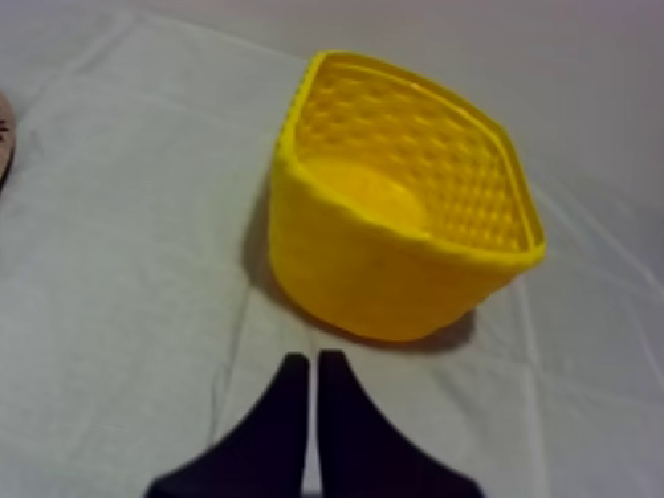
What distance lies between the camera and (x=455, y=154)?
0.442 meters

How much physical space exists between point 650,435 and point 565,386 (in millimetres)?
106

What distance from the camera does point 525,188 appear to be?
35.6 centimetres

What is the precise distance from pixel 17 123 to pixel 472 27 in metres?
0.506

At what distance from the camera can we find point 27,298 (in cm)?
27.0

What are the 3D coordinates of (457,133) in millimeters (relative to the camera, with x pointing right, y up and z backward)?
(110, 102, -436)

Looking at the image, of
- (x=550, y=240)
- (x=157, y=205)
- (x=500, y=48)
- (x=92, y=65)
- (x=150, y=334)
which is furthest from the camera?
(x=500, y=48)

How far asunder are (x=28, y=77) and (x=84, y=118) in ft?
0.309

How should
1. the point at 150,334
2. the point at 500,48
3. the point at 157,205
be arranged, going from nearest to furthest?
the point at 150,334, the point at 157,205, the point at 500,48

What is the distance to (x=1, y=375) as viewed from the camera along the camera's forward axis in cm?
23.3

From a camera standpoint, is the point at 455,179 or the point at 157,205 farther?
the point at 455,179

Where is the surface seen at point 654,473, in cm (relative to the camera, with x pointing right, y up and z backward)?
(26.9, -18.8, -34.0)

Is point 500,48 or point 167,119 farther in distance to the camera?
point 500,48

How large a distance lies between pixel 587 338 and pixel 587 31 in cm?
39.0

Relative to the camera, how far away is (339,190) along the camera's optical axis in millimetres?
442

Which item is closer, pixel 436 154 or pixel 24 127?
pixel 24 127

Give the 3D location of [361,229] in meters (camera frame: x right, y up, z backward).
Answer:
(0.015, 0.010, -0.260)

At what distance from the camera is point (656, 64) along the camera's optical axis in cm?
56.5

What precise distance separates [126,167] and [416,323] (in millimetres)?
246

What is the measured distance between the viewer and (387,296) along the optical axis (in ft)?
0.974

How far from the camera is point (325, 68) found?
38.9cm

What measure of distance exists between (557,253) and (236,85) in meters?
0.378

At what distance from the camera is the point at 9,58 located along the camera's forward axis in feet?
1.383
